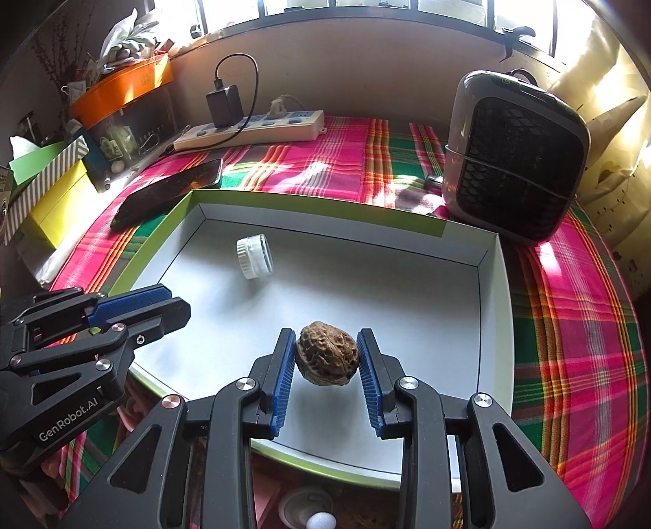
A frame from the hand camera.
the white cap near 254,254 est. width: 2.1 centimeters
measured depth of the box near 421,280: 15.7 centimeters
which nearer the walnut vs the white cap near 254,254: the walnut
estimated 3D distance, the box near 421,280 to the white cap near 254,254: 10.9 centimeters
